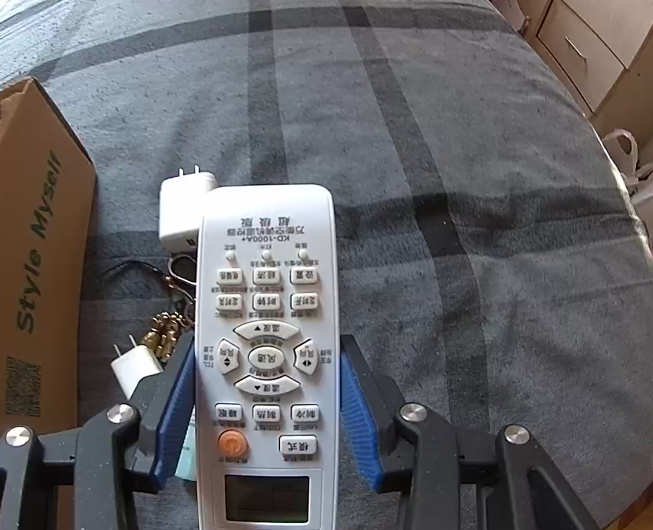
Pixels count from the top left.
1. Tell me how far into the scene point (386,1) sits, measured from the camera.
38.1 cm
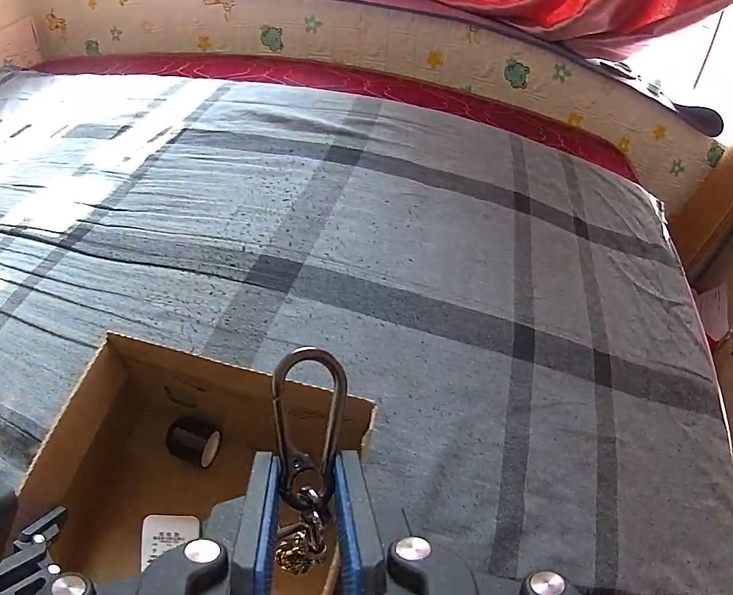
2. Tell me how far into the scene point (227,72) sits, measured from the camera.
104.4 cm
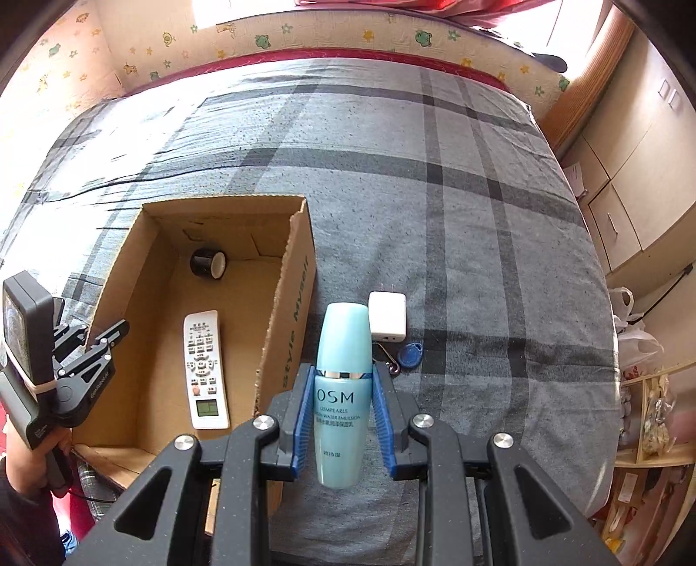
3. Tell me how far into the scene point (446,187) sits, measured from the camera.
38.6 cm
